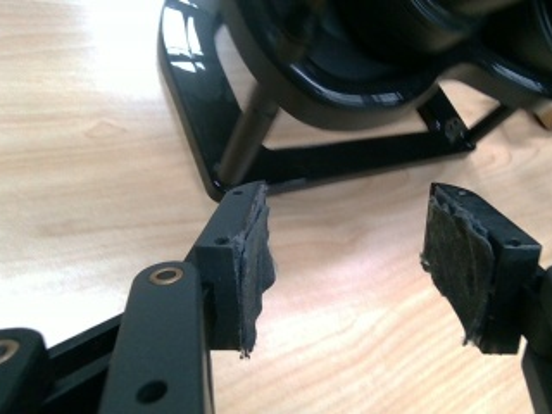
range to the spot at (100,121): 22.7 cm.
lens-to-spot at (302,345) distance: 20.6 cm.
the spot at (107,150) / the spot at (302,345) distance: 15.5 cm.
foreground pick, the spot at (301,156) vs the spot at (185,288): The spot at (185,288).
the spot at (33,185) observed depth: 19.7 cm.
